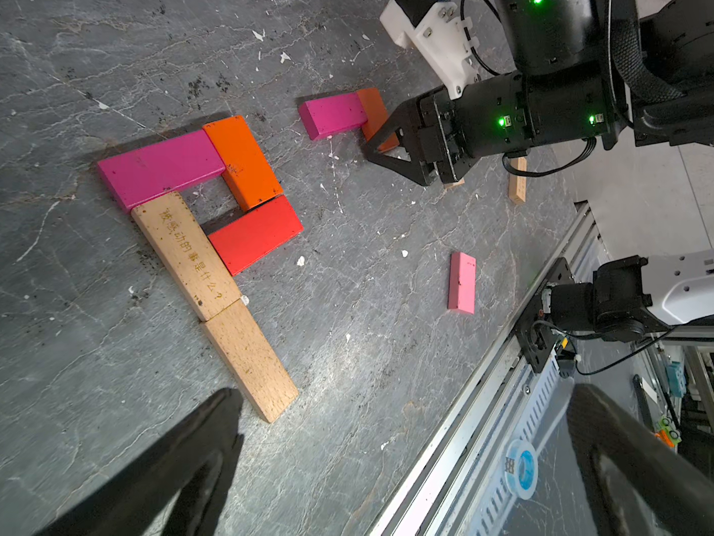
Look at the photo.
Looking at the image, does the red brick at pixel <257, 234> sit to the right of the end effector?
No.

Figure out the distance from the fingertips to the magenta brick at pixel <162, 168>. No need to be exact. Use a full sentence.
The magenta brick at pixel <162, 168> lies roughly 0.20 m from the fingertips.

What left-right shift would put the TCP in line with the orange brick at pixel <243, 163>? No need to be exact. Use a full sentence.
The lateral offset of the orange brick at pixel <243, 163> from the gripper fingertips is 0.11 m to the left.

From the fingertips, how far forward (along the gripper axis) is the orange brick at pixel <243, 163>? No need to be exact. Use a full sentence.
Along where the gripper points, the separation between its tips and the orange brick at pixel <243, 163> is 0.16 m.

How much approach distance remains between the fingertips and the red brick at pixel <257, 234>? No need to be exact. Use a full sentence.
Along where the gripper points, the separation between its tips and the red brick at pixel <257, 234> is 0.14 m.

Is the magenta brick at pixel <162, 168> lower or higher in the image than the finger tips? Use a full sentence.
The magenta brick at pixel <162, 168> is higher in the image.

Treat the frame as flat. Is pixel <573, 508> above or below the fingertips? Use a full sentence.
In the frame, pixel <573, 508> is below the fingertips.

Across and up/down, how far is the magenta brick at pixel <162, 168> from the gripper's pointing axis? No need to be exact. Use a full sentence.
To line the gripper up with the magenta brick at pixel <162, 168> in its own frame, it should move 0.15 m to the left and 0.02 m up.

